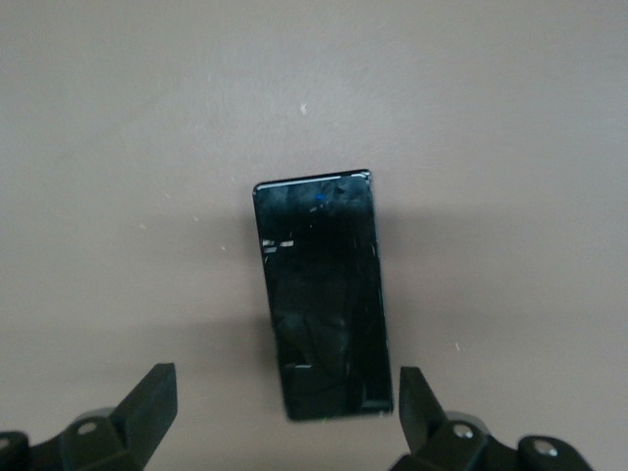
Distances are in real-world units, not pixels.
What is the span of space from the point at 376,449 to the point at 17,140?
0.980ft

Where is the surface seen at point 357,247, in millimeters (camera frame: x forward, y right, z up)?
(219, 24, -6)

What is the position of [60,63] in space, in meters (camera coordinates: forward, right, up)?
(0.217, -0.148, 0.100)

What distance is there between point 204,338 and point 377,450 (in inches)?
5.46

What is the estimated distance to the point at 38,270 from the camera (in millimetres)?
237

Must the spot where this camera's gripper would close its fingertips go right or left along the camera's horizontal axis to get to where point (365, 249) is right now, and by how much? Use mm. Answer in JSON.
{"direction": "right", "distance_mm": 39}

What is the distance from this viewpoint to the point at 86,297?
0.240m

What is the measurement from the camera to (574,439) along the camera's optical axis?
251 mm

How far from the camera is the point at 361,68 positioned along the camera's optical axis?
21.6 centimetres

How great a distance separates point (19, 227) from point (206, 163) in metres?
0.125

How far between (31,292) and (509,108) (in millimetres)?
314

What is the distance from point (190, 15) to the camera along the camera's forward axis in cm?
21.2

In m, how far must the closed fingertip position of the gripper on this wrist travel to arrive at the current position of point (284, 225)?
0.086

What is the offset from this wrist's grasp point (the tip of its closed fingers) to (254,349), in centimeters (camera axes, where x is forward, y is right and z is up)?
(8.1, -2.9, -1.3)

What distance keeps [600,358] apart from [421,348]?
11.6 centimetres

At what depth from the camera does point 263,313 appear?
241 mm

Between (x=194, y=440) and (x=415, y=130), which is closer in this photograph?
(x=415, y=130)

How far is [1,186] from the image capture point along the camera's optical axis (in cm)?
22.9

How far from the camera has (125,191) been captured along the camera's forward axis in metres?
0.229

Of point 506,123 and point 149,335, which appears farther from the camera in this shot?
point 149,335

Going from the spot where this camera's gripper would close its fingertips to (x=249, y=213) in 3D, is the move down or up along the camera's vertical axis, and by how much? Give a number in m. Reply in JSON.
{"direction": "up", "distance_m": 0.074}

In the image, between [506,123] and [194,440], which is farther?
[194,440]

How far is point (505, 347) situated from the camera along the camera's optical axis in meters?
0.243

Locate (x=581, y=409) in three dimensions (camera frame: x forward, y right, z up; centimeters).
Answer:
(24.8, 17.5, -11.4)

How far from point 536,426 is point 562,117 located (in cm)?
19.8
